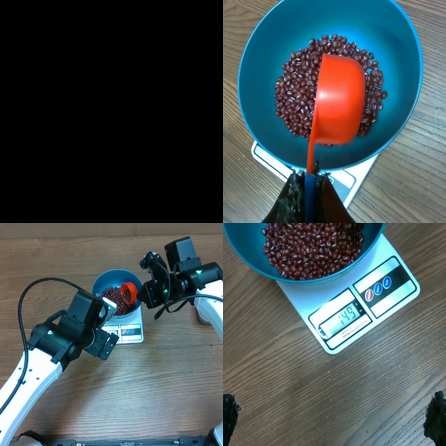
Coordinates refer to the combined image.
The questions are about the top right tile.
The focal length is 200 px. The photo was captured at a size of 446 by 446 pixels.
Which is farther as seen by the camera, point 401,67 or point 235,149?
point 235,149

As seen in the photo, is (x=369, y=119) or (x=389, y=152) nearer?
(x=369, y=119)

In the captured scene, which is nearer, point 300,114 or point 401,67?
point 401,67

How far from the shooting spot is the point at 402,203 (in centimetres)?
24.1

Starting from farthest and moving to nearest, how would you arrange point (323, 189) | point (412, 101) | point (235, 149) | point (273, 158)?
point (235, 149), point (273, 158), point (412, 101), point (323, 189)

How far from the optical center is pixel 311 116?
0.217 m

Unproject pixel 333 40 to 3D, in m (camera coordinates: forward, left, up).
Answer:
(0.232, 0.002, 0.081)

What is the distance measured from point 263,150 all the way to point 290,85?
0.109m

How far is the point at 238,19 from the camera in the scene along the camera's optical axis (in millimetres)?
334

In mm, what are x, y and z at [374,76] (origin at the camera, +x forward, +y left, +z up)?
(220, -42, 37)

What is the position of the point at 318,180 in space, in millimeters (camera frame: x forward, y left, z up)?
(85, 7, -29)

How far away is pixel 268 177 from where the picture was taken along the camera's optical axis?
28.7 centimetres

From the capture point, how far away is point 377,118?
8.48 inches

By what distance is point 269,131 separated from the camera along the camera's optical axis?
204mm

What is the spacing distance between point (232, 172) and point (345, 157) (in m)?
0.215

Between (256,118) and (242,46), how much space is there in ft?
0.609

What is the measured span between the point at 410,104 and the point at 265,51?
0.517 feet

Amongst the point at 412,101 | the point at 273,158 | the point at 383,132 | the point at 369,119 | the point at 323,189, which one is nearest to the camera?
the point at 323,189

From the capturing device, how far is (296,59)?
0.237 m

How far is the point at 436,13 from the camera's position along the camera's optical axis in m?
0.254

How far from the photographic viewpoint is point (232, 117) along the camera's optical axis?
31.5cm

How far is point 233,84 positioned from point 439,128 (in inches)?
11.97
